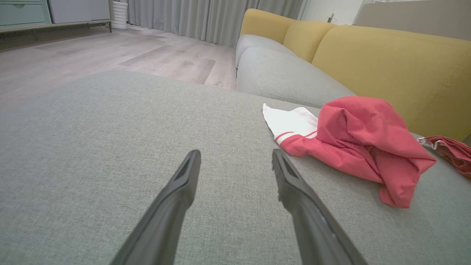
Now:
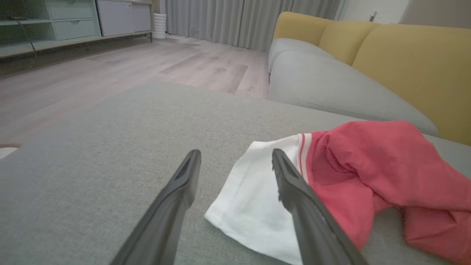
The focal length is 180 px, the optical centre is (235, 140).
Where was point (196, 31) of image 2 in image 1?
[161, 23]
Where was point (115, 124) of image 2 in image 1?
[70, 109]
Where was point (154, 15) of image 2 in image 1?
[114, 3]
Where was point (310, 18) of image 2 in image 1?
[275, 16]
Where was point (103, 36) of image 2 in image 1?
[54, 23]
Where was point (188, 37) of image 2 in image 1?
[152, 28]
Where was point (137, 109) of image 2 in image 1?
[93, 94]
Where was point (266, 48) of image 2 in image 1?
[234, 44]
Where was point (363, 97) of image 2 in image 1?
[318, 89]
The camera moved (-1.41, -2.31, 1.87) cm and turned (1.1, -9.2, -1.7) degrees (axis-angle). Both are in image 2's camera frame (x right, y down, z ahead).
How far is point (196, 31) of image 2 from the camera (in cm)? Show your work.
Same point in image 1: (161, 23)
Lens distortion: small
Without the rotation = (161, 23) rotated by (-1.1, 9.2, 1.7) degrees = (197, 32)
Shift in x = 197 - 196 = 1 px, too small to triangulate
Depth ~ 342.5 cm
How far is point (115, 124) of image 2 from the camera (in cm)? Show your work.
Same point in image 1: (70, 109)
Lens distortion: too large to triangulate
Depth ~ 28.0 cm
